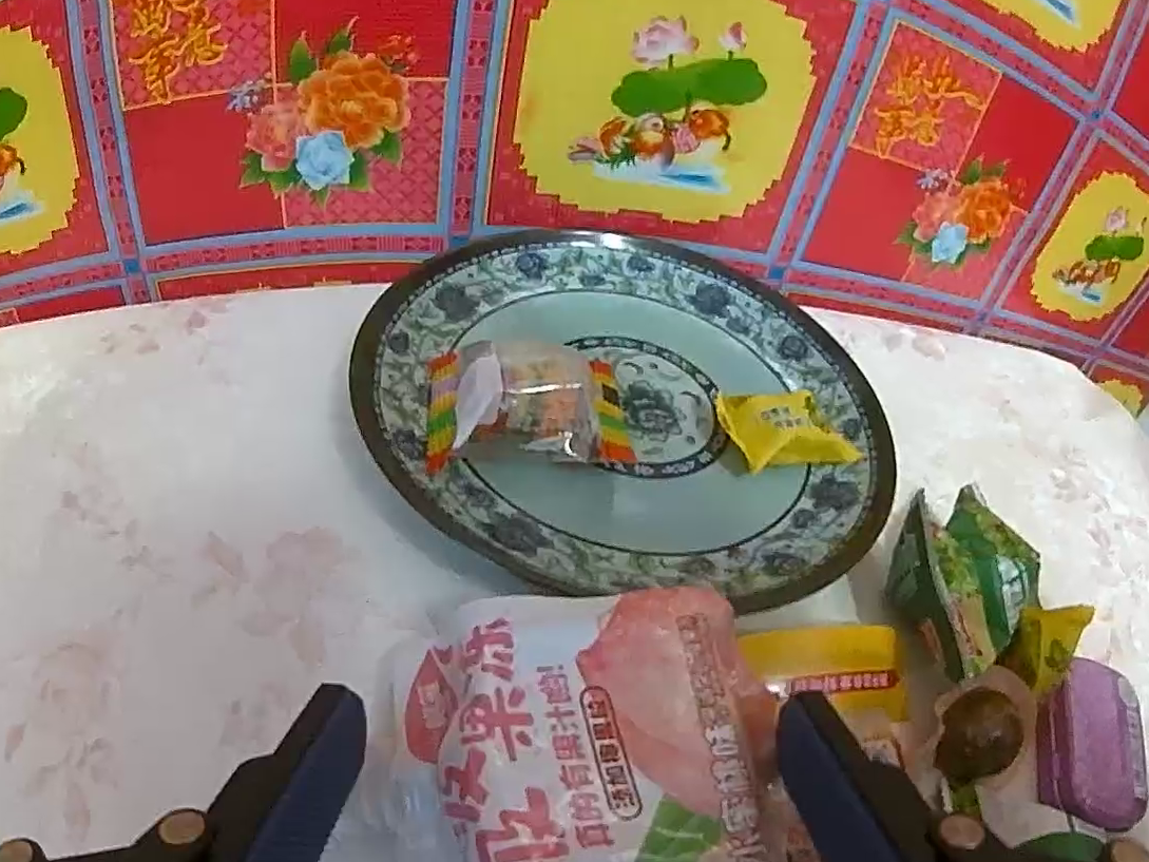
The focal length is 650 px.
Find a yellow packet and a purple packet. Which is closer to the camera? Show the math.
Yellow packet: at (779, 431), depth: about 18.8 cm
Purple packet: at (1089, 754), depth: about 13.8 cm
Depths: 13.8 < 18.8
Closer to the camera: purple packet
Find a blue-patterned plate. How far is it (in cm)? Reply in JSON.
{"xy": [685, 330], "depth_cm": 23.7}
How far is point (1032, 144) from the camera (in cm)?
21.5
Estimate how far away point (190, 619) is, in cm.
14.2
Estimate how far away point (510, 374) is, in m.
0.169
